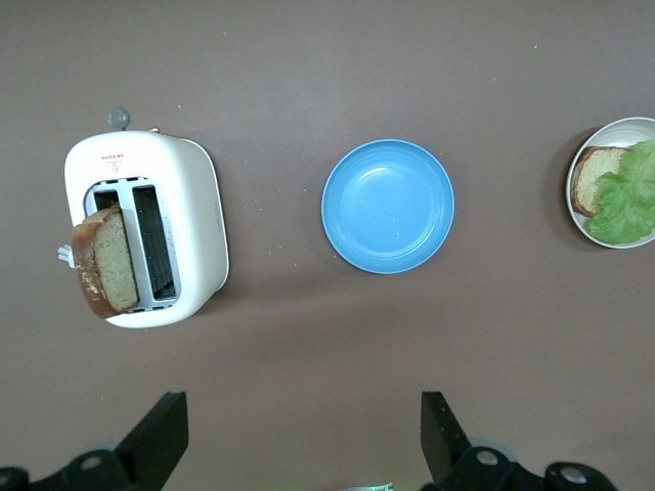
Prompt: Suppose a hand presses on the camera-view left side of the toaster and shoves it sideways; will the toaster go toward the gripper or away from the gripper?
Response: toward the gripper

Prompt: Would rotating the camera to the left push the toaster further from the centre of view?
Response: no

